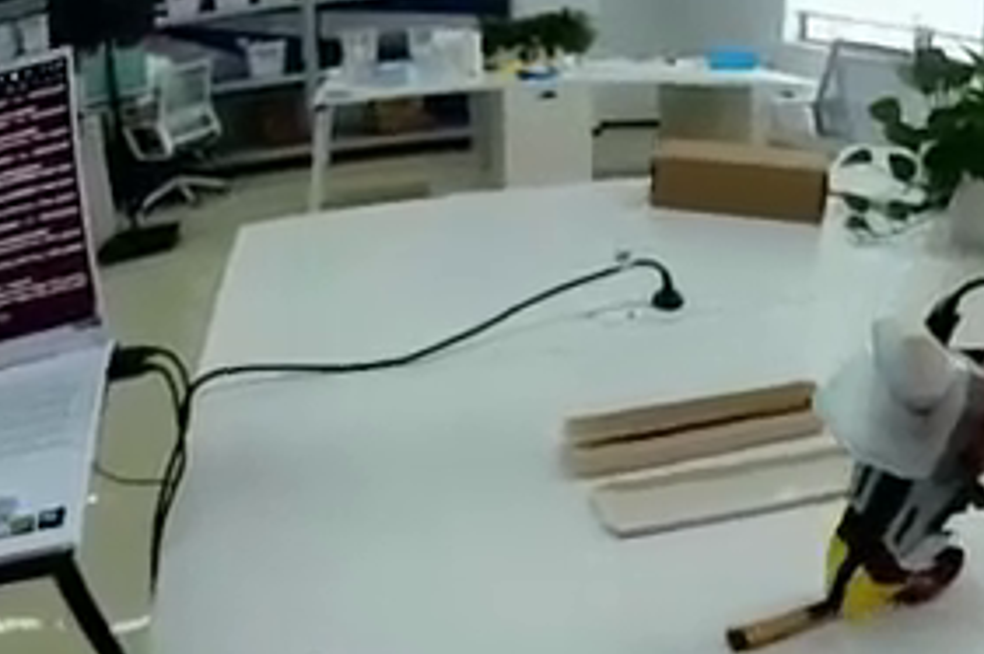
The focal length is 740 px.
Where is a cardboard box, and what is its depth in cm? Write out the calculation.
Pixel: (754, 183)
Edges: (651, 170), (825, 189)
Apparent span = sqrt((825 - 651)**2 + (189 - 170)**2) = 175 px
Actual span ~ 28.9 cm
Distance = focal length * actual span / apparent span = 740 * 28.9 / 175 = 122.2 cm
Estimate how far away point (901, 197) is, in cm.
113.8
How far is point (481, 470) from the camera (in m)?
0.590
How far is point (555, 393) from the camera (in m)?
0.699
